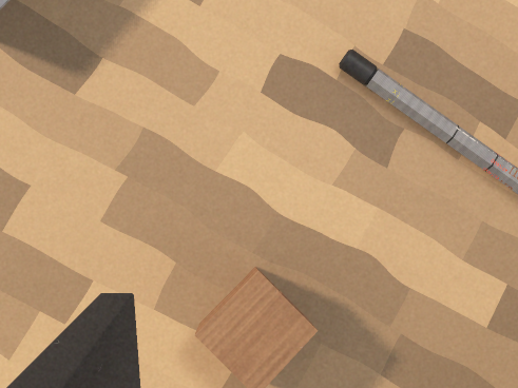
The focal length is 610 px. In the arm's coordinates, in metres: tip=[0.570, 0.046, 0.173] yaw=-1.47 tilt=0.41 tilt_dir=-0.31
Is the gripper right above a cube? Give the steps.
Cube: at (255, 331)
Spot straight below the gripper: (295, 298)
Gap right in the picture ~ -0.014 m
Gap up in the picture ~ -0.006 m
Picture right, in the arm's axes = (cos(yaw), sin(yaw)) = (cos(-1.47), sin(-1.47)) = (0.101, -0.995)
Picture up, in the arm's axes = (-sin(yaw), cos(yaw)) = (0.995, 0.101)
Move = gap right * picture right + gap up * picture up = -0.014 * (0.101, -0.995) + (-0.006) * (0.995, 0.101) = (-0.007, 0.013) m
Goal = tip + move = (0.570, 0.046) + (-0.007, 0.013) = (0.563, 0.059) m
Distance to move = sqrt((-0.007)**2 + 0.013**2) = 0.015 m
Lined up (within 0.02 m)? 0.015 < 0.02, so yes
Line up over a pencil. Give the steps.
Pencil: at (476, 151)
Spot straight below the gripper: (295, 298)
Gap right in the picture ~ 0.059 m
Gap up in the picture ~ 0.048 m
Picture right, in the arm's axes = (cos(yaw), sin(yaw)) = (cos(-1.47), sin(-1.47)) = (0.101, -0.995)
Picture up, in the arm's axes = (-sin(yaw), cos(yaw)) = (0.995, 0.101)
Move = gap right * picture right + gap up * picture up = 0.059 * (0.101, -0.995) + 0.048 * (0.995, 0.101) = (0.054, -0.054) m
Goal = tip + move = (0.570, 0.046) + (0.054, -0.054) = (0.624, -0.008) m
Distance to move = sqrt(0.054**2 + (-0.054)**2) = 0.076 m
Lined up before the move (within 0.02 m)? 0.076 >= 0.02, so no
